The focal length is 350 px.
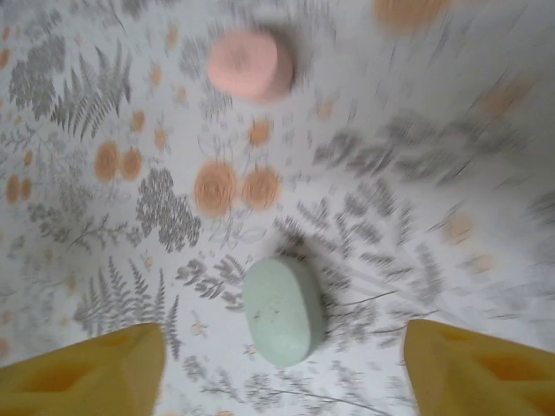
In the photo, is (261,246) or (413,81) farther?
(261,246)

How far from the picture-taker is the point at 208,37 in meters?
0.27

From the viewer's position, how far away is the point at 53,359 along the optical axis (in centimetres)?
7.2

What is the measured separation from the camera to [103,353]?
7.4cm

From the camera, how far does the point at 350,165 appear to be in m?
0.20

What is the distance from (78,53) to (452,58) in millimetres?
387

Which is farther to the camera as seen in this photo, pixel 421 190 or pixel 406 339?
pixel 421 190

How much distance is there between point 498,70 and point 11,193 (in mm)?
544

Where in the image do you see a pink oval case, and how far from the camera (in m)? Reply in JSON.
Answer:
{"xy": [252, 64], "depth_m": 0.208}

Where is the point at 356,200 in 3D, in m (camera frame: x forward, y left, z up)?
(0.194, -0.045, 0.004)

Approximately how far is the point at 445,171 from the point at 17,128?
0.53 meters

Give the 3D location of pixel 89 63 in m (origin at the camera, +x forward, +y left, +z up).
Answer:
(0.365, 0.200, 0.155)

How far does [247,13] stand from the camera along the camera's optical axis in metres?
0.25

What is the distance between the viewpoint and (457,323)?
0.16 meters

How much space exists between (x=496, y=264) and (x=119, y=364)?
158 mm

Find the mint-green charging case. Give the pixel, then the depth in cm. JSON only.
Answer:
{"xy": [282, 311], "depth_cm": 19.2}

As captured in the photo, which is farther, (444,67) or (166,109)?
(166,109)

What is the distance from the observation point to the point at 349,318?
0.19m

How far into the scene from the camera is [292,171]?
219mm
